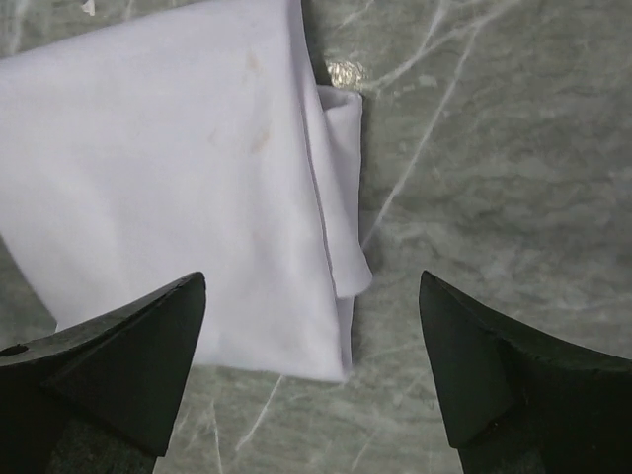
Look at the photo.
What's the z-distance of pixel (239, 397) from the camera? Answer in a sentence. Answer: It's 29.0 cm away.
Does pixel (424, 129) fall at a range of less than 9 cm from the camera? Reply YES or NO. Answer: NO.
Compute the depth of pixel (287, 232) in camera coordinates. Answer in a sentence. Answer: That's 21.5 cm.
